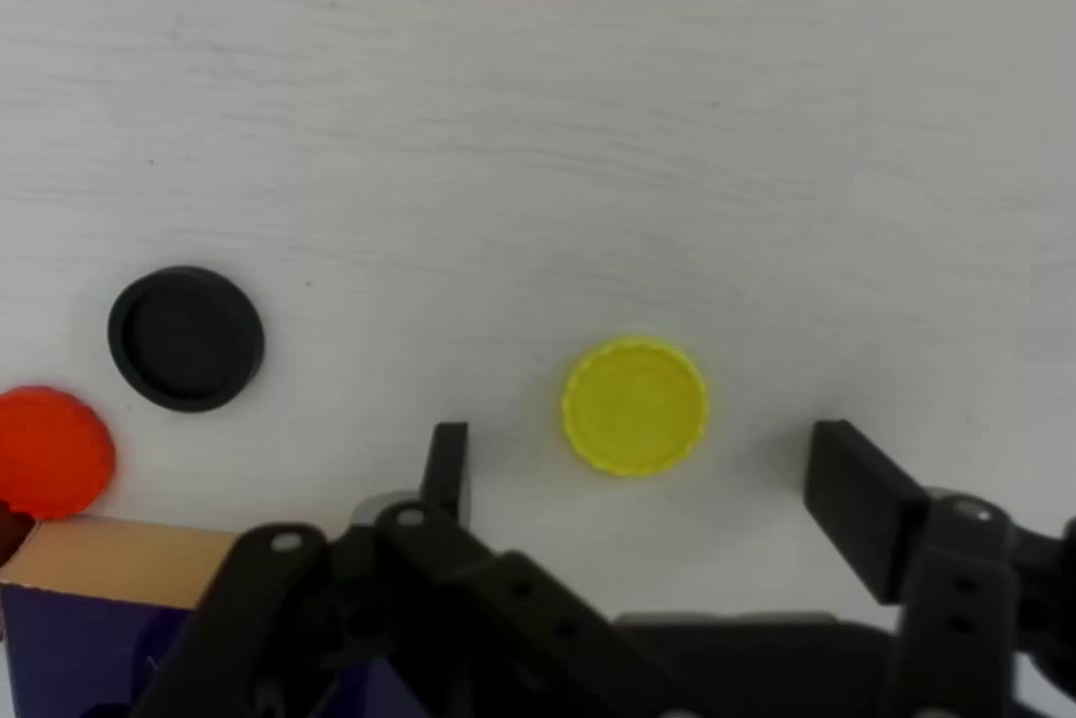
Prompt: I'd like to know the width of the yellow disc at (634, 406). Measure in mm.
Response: About 32 millimeters, judging by the image.

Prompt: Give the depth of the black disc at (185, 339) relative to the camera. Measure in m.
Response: Depth: 0.160 meters.

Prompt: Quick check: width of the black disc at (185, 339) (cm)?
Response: 3.3 centimeters, roughly.

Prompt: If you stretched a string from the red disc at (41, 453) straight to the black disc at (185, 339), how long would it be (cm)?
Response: 4.8 centimeters or so.

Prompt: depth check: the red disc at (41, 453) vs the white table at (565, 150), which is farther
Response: I'd go with the red disc.

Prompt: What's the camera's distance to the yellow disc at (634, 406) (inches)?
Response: It's 6.3 inches away.

